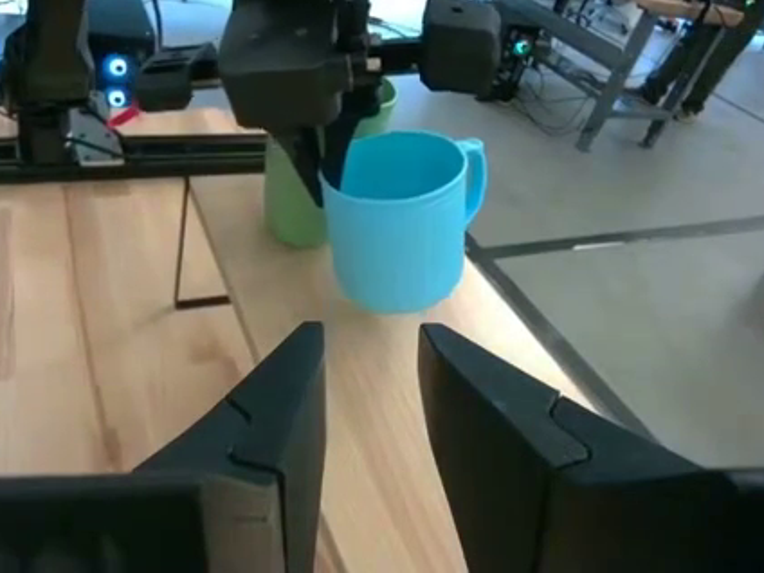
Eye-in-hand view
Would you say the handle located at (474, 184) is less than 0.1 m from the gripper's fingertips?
No

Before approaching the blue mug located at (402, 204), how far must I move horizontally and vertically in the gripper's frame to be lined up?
To center the blue mug located at (402, 204) on the tool axis, the gripper moves 2.7 cm to the right and 3.3 cm down.

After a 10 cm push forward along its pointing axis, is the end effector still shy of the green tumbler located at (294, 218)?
Yes

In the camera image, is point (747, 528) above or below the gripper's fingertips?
In the camera image, point (747, 528) is below the gripper's fingertips.

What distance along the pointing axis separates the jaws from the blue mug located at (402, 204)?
20.6 cm forward.

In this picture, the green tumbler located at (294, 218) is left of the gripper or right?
I'm going with left.

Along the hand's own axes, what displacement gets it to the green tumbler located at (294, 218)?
It's 3.7 cm to the left, 7.4 cm down and 30.8 cm forward in the gripper's frame.

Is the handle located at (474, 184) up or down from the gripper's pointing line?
To aim directly at the handle located at (474, 184), the end effector must shift, in its own frame, down.

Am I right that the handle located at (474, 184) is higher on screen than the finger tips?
Yes.

